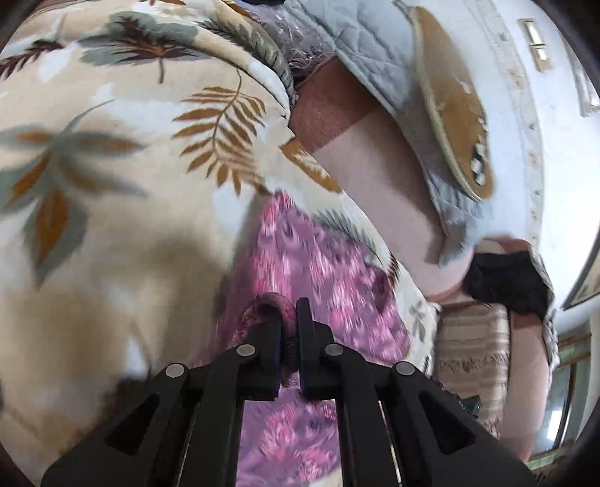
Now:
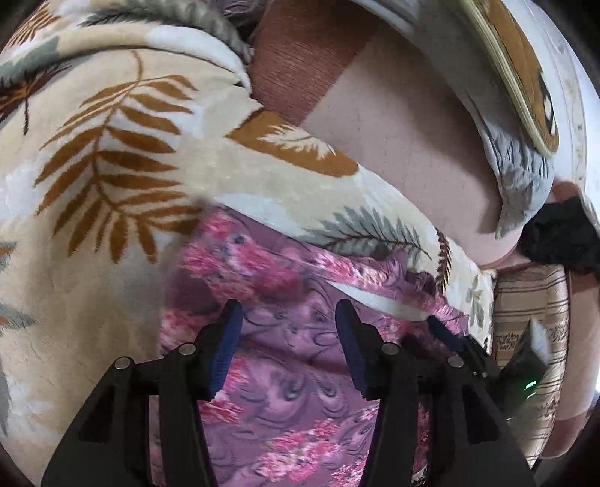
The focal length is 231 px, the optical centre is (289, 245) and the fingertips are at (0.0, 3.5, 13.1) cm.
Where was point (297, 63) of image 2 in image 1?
[322, 114]
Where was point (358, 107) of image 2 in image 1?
[351, 152]
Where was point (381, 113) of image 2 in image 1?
[366, 160]
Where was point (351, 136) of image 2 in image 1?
[343, 170]
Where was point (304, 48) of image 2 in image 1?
[329, 106]
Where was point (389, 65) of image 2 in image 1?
[377, 130]
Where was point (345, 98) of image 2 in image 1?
[345, 145]
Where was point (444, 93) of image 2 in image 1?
[410, 155]
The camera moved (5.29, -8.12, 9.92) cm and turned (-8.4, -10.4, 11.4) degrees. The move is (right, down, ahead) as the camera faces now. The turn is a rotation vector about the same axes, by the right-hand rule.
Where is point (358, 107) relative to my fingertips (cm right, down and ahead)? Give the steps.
In image 1: (351, 152)
Lens distortion: too large to triangulate
Depth by eye ≈ 20.2 cm
Right of the camera ≈ 7.2 cm
Down from the camera ≈ -14.4 cm
Offset = (right, down, depth) - fingertips = (7.2, -14.4, 20.2) - (0.0, 3.5, 13.1) = (7.2, -17.9, 7.1) cm
Would closing now pinch that exact spot? no
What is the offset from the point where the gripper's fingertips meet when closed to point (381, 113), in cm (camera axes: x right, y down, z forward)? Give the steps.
In image 1: (366, 160)
Lens distortion: too large to triangulate
Depth by eye ≈ 20.2 cm
Right of the camera ≈ 9.8 cm
Down from the camera ≈ -14.0 cm
Offset = (right, down, depth) - fingertips = (9.8, -14.0, 20.2) - (0.0, 3.5, 13.1) = (9.8, -17.5, 7.1) cm
Would closing now pinch that exact spot? no
